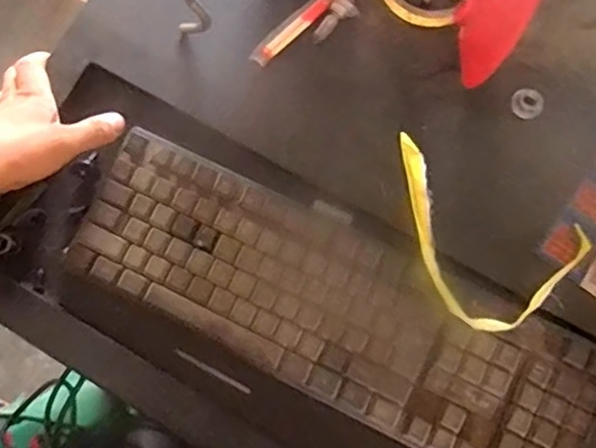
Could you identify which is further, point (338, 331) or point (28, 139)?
point (338, 331)

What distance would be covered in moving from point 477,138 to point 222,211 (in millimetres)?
214

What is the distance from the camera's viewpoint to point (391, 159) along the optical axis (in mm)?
475

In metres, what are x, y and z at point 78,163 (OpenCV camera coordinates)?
(-0.182, -0.050, 0.487)

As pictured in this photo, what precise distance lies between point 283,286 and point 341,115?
0.146 meters

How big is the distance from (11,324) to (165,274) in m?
0.132

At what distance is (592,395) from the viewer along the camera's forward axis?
0.442m

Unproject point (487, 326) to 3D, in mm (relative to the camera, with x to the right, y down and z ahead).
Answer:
(138, 74, 446)

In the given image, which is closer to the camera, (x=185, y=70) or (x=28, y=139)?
(x=28, y=139)

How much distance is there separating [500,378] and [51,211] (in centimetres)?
37.3

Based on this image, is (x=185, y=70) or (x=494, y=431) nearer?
(x=494, y=431)

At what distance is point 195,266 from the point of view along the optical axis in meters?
0.460

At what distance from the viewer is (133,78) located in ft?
1.617

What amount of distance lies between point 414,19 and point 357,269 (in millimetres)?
217

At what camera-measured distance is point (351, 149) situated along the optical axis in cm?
48.1

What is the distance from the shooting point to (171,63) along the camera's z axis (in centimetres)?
49.5

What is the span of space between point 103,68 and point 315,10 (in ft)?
0.609

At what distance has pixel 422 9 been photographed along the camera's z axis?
498mm

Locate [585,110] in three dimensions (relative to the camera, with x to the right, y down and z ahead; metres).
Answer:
(0.234, -0.093, 0.492)

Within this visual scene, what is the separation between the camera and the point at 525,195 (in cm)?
47.6

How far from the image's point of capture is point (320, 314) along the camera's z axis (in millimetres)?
456
